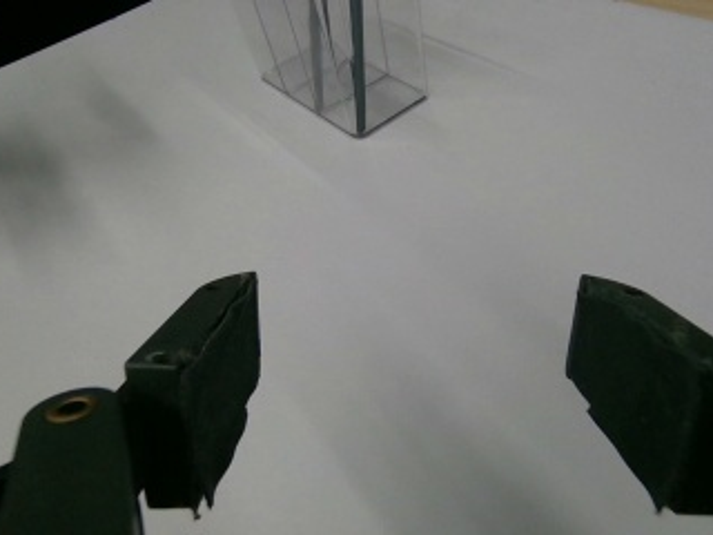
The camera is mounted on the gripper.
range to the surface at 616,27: 12.4 inches
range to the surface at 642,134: 9.6 inches
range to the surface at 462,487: 6.4 inches
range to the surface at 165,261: 10.4 inches
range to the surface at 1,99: 17.3 inches
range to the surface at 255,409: 7.8 inches
